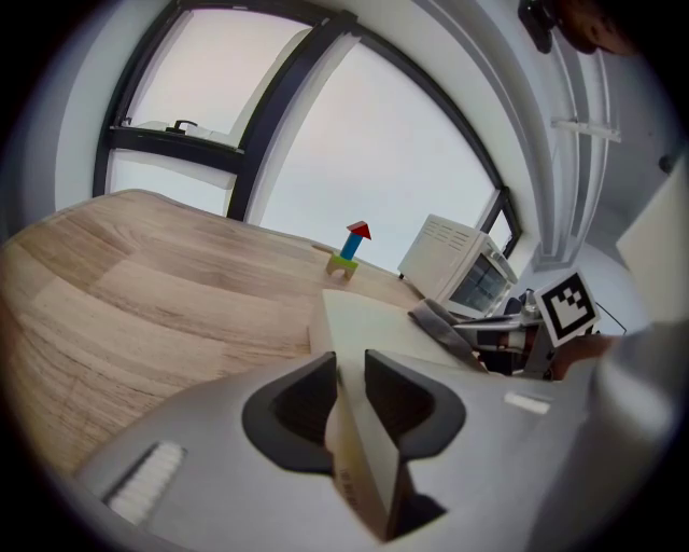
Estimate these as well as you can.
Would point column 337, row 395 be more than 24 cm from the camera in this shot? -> no
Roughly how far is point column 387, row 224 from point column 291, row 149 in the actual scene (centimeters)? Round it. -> 64 cm
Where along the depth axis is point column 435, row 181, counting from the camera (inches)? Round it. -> 34 in
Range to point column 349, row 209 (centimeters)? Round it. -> 82 cm
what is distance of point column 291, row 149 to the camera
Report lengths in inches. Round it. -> 24 in
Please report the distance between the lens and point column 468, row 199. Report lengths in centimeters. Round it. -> 102 cm
